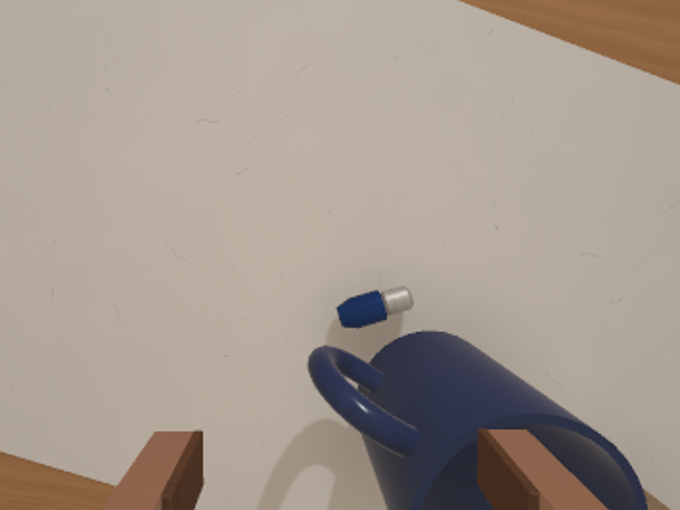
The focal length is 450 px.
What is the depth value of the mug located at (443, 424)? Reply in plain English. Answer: From the lens, the mug located at (443, 424) is about 5.7 inches away.
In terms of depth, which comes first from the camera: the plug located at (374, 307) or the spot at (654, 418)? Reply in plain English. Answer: Weighing the plug located at (374, 307) against the spot at (654, 418) for camera distance, the nearer is the plug located at (374, 307).
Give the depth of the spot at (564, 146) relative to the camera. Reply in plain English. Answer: By my estimate, the spot at (564, 146) is 9.0 inches from the camera.
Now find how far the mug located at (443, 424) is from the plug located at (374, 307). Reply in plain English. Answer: The distance from the plug located at (374, 307) to the mug located at (443, 424) is 2.8 inches.
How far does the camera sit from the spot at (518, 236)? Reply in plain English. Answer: Seen from the camera, the spot at (518, 236) lies at a depth of 9.0 inches.
